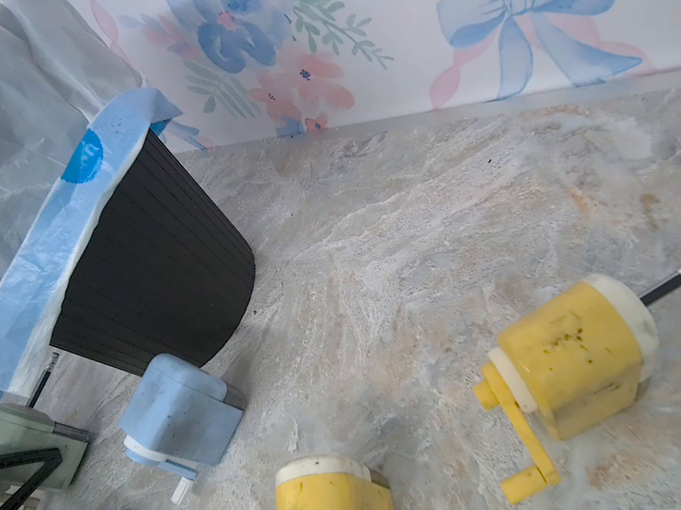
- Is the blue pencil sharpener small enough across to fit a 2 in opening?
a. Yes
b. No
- b
